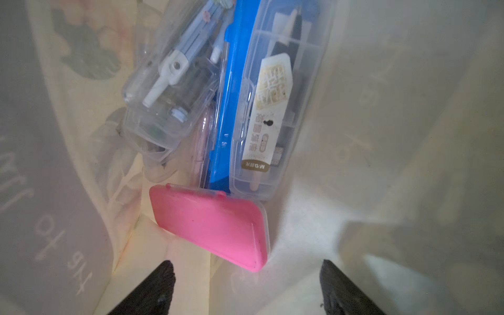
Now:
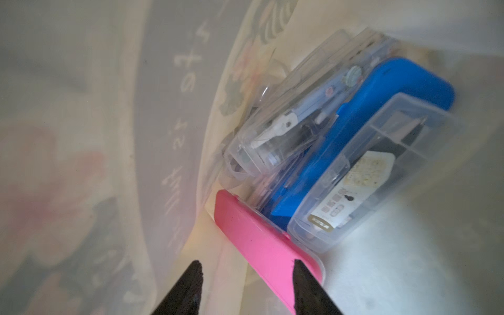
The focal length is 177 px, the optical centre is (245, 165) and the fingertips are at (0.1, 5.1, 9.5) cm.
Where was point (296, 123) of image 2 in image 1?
[187, 64]
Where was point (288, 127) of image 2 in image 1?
[179, 70]
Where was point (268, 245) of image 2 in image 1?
[209, 214]
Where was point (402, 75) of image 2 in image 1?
out of view
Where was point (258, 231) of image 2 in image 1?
[195, 205]
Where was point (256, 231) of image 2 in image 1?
[193, 206]
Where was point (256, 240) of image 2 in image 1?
[196, 216]
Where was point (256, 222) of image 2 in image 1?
[190, 197]
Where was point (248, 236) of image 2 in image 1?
[189, 217]
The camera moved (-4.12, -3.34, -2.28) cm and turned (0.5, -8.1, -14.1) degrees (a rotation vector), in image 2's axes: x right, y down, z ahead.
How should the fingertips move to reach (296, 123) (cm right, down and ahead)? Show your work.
In image 1: (187, 64)
Lens distortion: small
With the camera's turn undone = (187, 64) rotated by (-0.5, 8.1, 14.1) degrees = (239, 61)
Shift in y = 61 − 123 = -62 px
Pixels from centre = 61 − 165 = -104 px
Depth = (focal length × move down − pixels from centre × move ahead) / shift = (177 × (-3.34) − (-104) × (-2.28)) / (-62) = (-591.18 − 237.12) / (-62) = -828.3 / (-62) = 13.4 cm
Right of the camera ≈ 3.9 cm
Down from the camera ≈ -2.9 cm
Offset = (right, down, depth) − fingertips = (3.9, -2.9, 13.4) − (0.1, 5.1, 9.5) = (3.8, -8.0, 3.9) cm
Between the fingers? no
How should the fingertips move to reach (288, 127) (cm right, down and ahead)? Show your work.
In image 1: (179, 70)
Lens distortion: small
With the camera's turn undone = (179, 70) rotated by (-0.5, 8.1, 14.1) degrees = (230, 65)
Shift in y = 65 − 127 = -62 px
Pixels from centre = 65 − 165 = -100 px
Depth = (focal length × move down − pixels from centre × move ahead) / shift = (177 × (-3.34) − (-100) × (-2.28)) / (-62) = (-591.18 − 228) / (-62) = -819.18 / (-62) = 13.2 cm
Right of the camera ≈ 3.2 cm
Down from the camera ≈ -2.6 cm
Offset = (right, down, depth) − fingertips = (3.2, -2.6, 13.2) − (0.1, 5.1, 9.5) = (3.1, -7.7, 3.7) cm
Between the fingers? no
